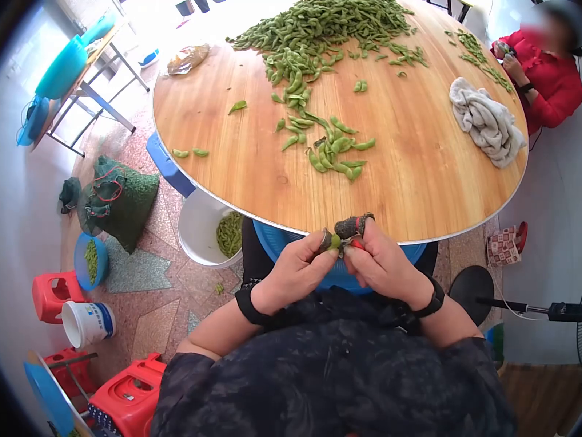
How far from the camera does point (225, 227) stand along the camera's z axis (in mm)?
1098

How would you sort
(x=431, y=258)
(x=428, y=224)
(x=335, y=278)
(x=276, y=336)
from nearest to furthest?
(x=276, y=336)
(x=428, y=224)
(x=335, y=278)
(x=431, y=258)

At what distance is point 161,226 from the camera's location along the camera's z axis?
3.925ft

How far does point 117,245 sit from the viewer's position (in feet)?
3.963

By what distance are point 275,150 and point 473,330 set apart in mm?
460

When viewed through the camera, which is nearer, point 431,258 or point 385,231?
point 385,231

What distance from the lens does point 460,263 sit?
962 mm

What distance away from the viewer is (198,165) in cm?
37.8

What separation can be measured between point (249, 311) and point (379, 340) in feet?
0.574

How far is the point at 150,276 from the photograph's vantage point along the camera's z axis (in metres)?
1.138

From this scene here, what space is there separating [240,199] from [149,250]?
118.2cm

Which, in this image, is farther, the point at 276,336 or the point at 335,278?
the point at 335,278

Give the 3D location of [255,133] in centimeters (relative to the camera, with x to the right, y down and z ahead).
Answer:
(-6.6, -15.3, 37.9)

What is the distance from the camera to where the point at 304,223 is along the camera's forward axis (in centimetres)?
33.7

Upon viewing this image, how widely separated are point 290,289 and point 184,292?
1.068 meters

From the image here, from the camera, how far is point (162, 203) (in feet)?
3.979

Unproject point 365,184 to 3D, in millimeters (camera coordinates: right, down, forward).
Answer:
(118, -55, 339)

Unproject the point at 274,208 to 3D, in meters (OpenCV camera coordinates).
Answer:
(-0.026, -0.015, 0.347)

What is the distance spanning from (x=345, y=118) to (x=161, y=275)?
1267 mm

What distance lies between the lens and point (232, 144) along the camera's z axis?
0.380m

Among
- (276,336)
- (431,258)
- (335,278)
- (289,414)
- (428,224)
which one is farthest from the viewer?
(431,258)

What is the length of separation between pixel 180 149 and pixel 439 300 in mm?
515
